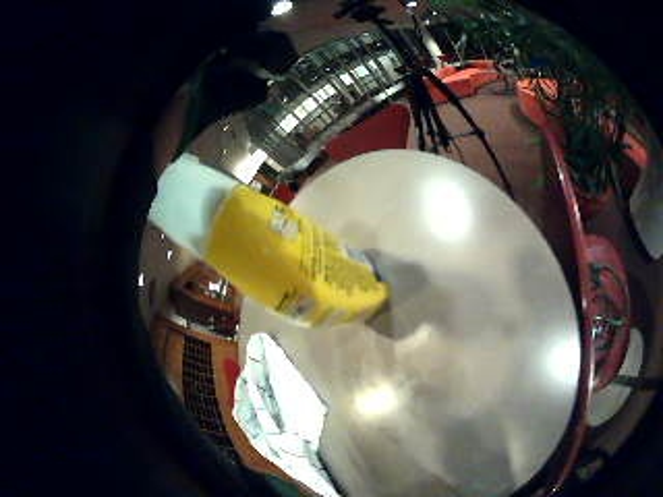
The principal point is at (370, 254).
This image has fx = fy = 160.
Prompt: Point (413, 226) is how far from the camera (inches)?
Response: 7.1

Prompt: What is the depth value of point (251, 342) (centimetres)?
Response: 29.5

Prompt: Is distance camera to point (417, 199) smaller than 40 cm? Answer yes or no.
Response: Yes.

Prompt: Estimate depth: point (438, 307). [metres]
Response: 0.133

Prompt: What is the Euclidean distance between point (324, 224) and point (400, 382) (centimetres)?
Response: 28.0

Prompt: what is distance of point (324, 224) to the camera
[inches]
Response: 11.7

